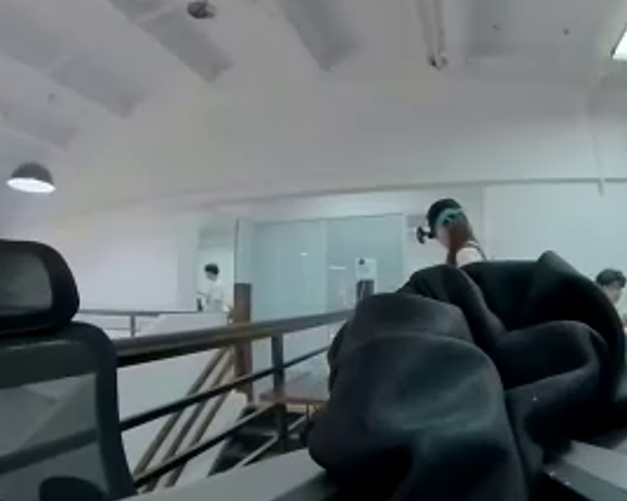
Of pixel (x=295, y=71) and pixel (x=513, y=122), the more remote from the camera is pixel (x=295, y=71).
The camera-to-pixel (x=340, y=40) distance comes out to 3.1 m.
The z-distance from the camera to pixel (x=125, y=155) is 4.7 m.
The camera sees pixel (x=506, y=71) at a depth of 2.8 m.
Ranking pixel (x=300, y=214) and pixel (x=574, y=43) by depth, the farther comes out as pixel (x=300, y=214).
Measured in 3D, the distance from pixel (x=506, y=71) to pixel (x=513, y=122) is 0.6 m.
